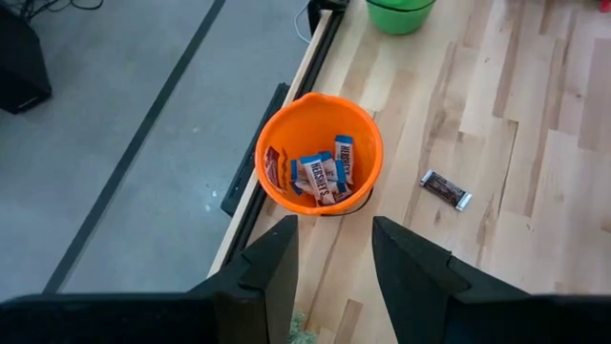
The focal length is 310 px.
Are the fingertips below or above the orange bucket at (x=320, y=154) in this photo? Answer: In the photo, the fingertips are below the orange bucket at (x=320, y=154).
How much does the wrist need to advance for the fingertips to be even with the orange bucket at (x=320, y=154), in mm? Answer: 364 millimeters in the pointing direction.
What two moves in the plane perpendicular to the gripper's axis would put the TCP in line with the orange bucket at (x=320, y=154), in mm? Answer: Go 7 millimeters to the right and 77 millimeters down.
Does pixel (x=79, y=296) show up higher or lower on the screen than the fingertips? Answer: In the image, pixel (x=79, y=296) appears lower than the fingertips.
